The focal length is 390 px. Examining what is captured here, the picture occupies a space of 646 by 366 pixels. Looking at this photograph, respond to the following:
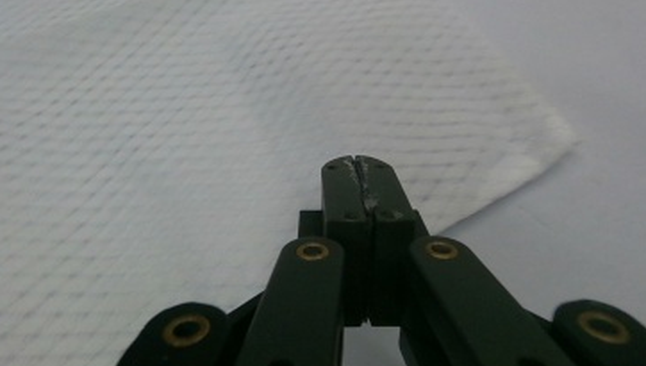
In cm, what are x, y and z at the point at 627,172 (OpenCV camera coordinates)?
(9.9, -0.4, 12.3)

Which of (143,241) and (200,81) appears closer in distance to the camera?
(143,241)

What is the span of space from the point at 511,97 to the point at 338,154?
0.07 m

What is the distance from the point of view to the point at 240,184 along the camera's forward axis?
138mm

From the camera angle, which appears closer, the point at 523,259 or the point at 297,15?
the point at 523,259

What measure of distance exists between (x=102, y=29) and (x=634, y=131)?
22.6 cm

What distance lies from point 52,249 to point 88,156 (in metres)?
0.04

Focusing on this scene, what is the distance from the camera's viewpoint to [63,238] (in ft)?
0.45

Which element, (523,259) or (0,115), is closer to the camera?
(523,259)

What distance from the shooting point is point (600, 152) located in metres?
0.13

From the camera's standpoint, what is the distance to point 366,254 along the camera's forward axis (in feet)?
0.26

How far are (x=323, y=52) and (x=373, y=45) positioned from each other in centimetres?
2.1

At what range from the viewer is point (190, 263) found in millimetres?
128

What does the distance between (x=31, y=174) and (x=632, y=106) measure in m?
0.23

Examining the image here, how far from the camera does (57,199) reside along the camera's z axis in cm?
14.5

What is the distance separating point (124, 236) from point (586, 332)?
0.13m

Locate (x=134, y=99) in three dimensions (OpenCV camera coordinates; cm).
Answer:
(-7.9, -3.5, 16.3)

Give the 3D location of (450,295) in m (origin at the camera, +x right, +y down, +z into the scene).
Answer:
(0.020, 0.018, 0.060)

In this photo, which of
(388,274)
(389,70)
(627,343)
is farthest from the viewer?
(389,70)

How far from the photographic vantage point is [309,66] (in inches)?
6.24

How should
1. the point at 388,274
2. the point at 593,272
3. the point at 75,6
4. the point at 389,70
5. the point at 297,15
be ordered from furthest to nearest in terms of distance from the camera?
the point at 75,6 > the point at 297,15 > the point at 389,70 > the point at 593,272 > the point at 388,274

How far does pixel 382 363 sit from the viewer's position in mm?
108

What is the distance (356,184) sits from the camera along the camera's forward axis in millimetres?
92
